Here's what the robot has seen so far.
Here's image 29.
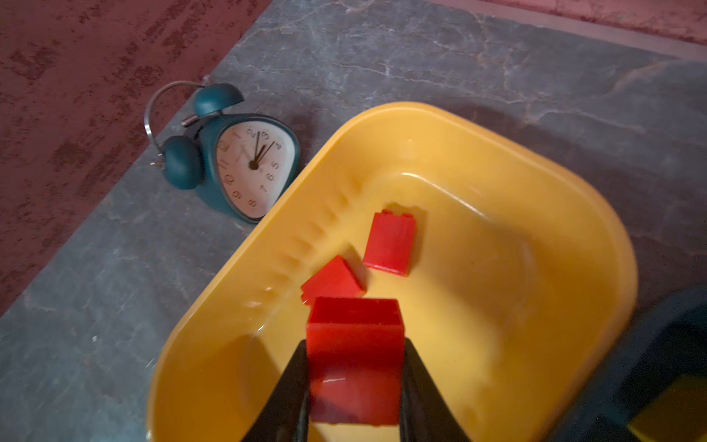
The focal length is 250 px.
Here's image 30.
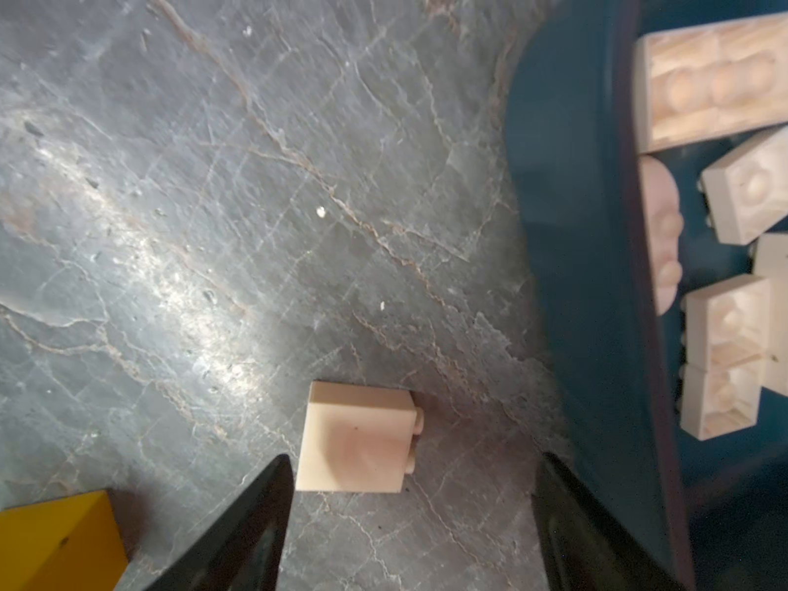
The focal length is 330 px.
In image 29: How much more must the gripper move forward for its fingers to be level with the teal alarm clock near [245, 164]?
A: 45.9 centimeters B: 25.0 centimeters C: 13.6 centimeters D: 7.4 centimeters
C
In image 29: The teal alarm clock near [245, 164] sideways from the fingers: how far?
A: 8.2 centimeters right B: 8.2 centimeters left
B
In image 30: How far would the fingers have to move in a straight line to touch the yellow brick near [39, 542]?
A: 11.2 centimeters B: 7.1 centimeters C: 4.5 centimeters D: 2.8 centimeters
A
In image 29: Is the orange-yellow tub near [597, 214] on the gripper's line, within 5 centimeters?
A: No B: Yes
A
